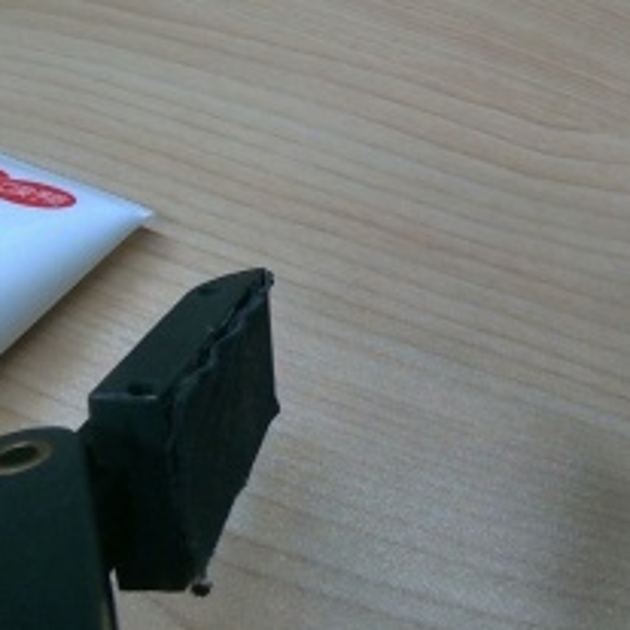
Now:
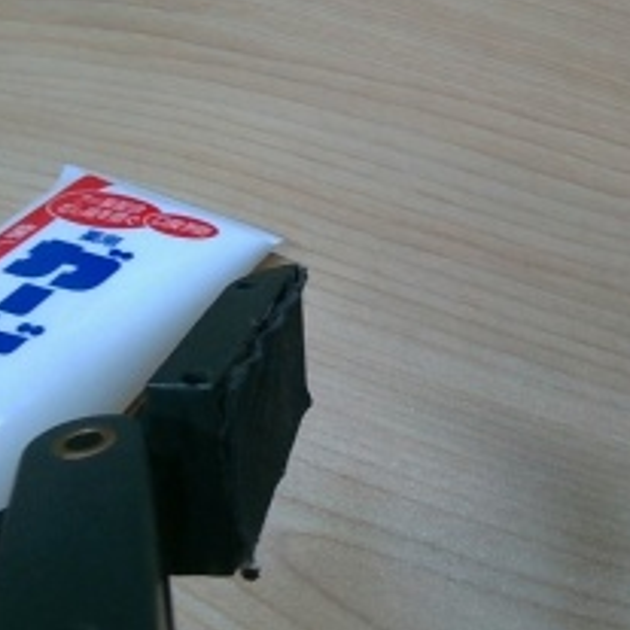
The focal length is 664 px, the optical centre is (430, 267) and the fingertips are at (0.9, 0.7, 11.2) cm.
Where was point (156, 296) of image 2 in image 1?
out of view
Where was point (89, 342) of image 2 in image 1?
out of view
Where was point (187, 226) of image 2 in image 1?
[38, 194]
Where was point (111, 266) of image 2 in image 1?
out of view
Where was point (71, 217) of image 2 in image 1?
out of view
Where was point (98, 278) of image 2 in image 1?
out of view
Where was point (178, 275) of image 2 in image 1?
[21, 248]
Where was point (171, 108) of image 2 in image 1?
[42, 66]
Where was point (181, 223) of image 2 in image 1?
[31, 191]
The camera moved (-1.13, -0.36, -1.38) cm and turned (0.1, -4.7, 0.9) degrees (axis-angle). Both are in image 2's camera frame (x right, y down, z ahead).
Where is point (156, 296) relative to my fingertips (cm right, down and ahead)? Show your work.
Same point in image 1: out of view, so can't triangulate
Depth ≈ 13.3 cm
Right of the camera = (x − centre x) × depth / focal length = (156 − 430) × 13.3 / 664 = -5.5 cm
Down from the camera = (y − centre y) × depth / focal length = (296 − 267) × 13.3 / 664 = 0.6 cm
From the fingertips = (right, down, depth) − fingertips = (-5.5, 0.6, 13.3) − (0.9, 0.7, 11.2) = (-6.4, -0.1, 2.1) cm
Between the fingers? no
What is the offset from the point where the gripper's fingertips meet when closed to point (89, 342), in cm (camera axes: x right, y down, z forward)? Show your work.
Same point in image 1: out of view, so can't triangulate
Depth ≈ 12.3 cm
Right of the camera = (x − centre x) × depth / focal length = (89 − 430) × 12.3 / 664 = -6.3 cm
Down from the camera = (y − centre y) × depth / focal length = (342 − 267) × 12.3 / 664 = 1.4 cm
From the fingertips = (right, down, depth) − fingertips = (-6.3, 1.4, 12.3) − (0.9, 0.7, 11.2) = (-7.2, 0.7, 1.1) cm
Between the fingers? no
